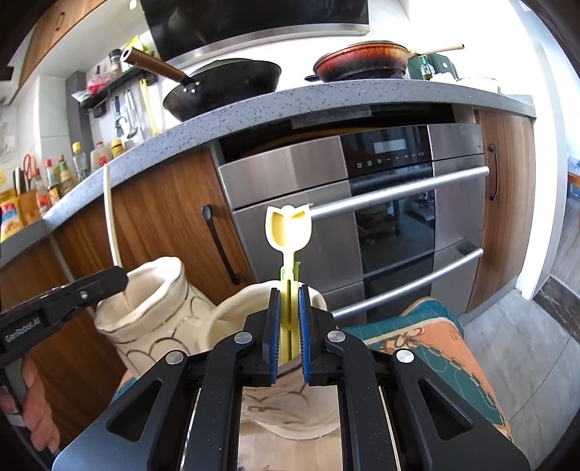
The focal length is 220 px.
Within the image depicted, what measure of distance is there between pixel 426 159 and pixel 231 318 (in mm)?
429

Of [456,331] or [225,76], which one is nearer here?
[456,331]

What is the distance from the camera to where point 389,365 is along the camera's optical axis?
6.7 centimetres

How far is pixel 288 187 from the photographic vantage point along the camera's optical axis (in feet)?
1.148

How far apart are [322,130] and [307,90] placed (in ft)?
0.517

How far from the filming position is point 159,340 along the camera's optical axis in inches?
4.15

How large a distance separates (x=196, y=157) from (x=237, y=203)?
0.102 metres

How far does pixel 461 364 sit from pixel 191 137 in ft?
1.399

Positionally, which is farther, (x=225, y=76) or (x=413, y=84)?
(x=225, y=76)

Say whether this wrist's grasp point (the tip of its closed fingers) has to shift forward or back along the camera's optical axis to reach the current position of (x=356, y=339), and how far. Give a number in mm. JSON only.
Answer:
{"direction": "back", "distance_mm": 53}

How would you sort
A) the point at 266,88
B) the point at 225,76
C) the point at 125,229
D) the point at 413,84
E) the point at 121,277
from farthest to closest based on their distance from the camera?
the point at 266,88 → the point at 225,76 → the point at 125,229 → the point at 413,84 → the point at 121,277

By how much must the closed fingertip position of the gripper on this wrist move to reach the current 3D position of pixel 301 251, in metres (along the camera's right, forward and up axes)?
(0.019, 0.265, 0.016)

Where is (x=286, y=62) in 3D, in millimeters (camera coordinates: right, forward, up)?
(-13, 705, 725)

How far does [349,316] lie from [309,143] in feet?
1.083

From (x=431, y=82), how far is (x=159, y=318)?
50.3cm

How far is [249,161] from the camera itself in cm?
32.7

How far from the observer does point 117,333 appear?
0.302 ft

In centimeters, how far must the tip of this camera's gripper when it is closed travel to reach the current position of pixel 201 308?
6.3

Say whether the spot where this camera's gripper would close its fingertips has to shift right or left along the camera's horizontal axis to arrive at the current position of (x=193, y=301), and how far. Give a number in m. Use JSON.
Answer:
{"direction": "left", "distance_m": 0.066}

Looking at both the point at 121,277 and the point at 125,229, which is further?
the point at 125,229

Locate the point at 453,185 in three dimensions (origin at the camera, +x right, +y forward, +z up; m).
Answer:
(0.354, 0.380, 0.117)

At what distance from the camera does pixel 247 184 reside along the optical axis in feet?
1.116

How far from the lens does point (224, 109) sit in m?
0.267

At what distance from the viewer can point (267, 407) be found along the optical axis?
0.096m

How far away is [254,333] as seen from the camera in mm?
85

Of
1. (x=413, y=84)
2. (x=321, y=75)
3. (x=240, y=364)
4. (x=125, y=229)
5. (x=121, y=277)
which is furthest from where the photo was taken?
(x=321, y=75)

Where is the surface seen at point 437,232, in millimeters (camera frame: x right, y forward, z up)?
(328, 421, 16)
